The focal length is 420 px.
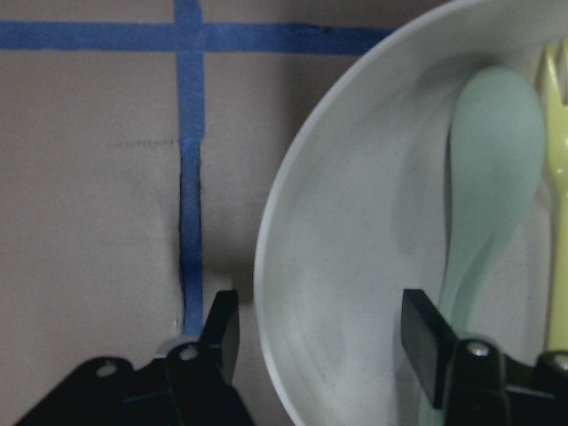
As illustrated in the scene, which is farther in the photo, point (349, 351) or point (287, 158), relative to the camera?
point (349, 351)

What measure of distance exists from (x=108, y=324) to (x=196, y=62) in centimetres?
11.2

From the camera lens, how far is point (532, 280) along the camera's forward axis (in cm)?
18.1

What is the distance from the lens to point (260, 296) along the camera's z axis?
14.3 cm

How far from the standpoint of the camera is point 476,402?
0.081 meters

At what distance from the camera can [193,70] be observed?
157 millimetres

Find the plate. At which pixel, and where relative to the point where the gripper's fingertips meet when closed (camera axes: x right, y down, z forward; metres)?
(355, 266), offset (0.016, -0.016, 0.016)

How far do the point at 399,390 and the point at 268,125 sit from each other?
0.423 feet

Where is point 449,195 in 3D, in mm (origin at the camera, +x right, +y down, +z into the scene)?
(66, -7, 172)

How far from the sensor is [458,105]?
0.510ft

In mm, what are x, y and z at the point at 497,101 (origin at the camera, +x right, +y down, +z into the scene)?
(74, -40, 149)

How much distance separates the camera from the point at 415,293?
0.146 meters

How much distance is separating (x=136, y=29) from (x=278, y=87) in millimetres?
56

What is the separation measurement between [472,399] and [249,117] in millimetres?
120

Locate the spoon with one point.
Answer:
(493,160)

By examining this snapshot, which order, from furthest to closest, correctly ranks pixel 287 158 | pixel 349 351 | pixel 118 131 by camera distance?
pixel 349 351 > pixel 118 131 > pixel 287 158

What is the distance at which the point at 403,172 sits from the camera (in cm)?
16.9

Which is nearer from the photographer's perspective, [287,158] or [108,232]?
[287,158]

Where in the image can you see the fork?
(557, 177)

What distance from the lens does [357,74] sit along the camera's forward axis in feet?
0.443
